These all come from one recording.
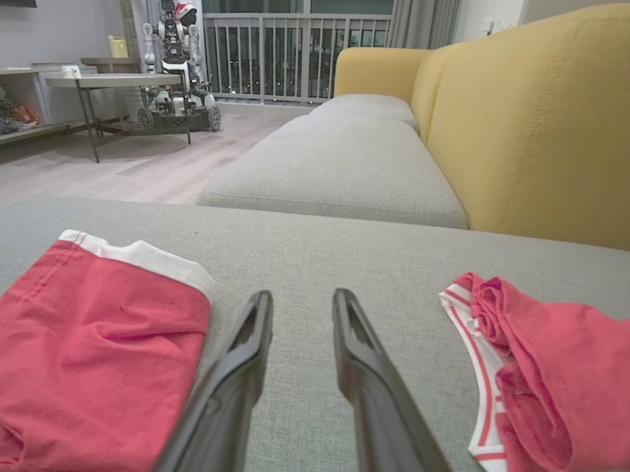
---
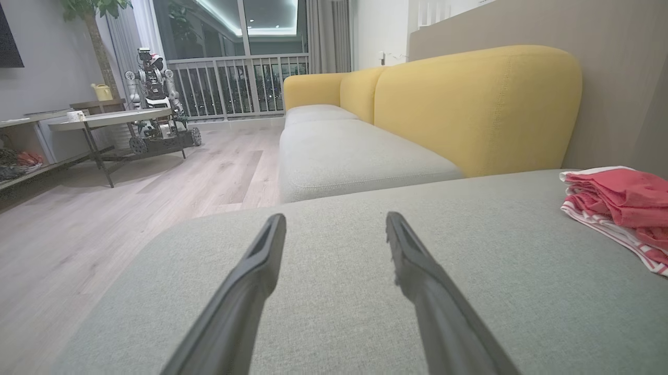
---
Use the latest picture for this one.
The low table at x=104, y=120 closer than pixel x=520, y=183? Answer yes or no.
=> No
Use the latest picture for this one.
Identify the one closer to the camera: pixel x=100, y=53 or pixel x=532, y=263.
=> pixel x=532, y=263
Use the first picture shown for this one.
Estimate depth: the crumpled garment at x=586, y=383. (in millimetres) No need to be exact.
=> 204
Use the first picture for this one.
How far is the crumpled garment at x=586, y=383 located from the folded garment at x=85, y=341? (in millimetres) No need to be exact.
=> 306
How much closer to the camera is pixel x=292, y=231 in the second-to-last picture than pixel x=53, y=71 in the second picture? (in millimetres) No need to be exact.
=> 1800
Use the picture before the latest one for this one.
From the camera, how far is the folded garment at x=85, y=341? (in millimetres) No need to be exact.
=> 220
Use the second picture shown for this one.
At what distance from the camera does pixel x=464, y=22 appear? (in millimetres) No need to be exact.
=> 1245
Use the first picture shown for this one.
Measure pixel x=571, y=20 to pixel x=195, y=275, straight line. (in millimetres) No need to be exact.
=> 651
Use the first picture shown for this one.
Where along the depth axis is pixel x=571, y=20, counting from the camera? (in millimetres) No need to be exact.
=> 534
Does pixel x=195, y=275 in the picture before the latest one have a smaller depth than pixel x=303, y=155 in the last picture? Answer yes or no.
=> Yes
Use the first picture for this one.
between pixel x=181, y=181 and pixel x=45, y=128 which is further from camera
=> pixel x=45, y=128
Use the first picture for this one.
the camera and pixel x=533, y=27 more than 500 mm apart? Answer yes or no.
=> Yes
